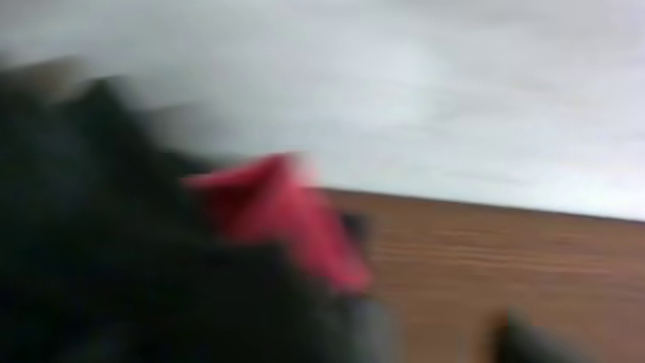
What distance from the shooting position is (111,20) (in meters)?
0.146

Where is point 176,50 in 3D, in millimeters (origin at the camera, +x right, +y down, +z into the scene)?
(-47, -42, 157)

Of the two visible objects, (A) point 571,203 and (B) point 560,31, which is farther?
(A) point 571,203

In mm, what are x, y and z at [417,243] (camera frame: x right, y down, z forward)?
(45, 29, 241)

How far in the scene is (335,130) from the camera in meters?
0.198

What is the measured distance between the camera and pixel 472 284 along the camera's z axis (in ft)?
0.775

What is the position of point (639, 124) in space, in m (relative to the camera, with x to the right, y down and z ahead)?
(0.121, -0.022, 0.192)

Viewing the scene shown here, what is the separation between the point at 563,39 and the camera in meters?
0.152

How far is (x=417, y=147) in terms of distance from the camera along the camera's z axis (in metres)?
0.209

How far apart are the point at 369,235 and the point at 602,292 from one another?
118mm

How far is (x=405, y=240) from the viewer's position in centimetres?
24.1

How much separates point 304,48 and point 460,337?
145mm

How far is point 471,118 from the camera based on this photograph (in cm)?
18.9

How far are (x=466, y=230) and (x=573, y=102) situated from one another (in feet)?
0.291

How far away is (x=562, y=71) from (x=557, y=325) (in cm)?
12.7

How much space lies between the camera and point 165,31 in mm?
151

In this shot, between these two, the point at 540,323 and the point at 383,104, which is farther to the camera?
the point at 540,323

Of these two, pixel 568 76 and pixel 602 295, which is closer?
pixel 568 76

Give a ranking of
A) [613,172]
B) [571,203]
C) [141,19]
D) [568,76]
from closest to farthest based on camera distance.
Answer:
[141,19] → [568,76] → [613,172] → [571,203]

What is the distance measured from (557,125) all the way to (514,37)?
0.057 meters

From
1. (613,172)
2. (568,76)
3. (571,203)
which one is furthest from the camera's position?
(571,203)

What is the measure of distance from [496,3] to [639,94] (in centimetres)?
7.5

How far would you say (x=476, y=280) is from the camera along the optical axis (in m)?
0.238
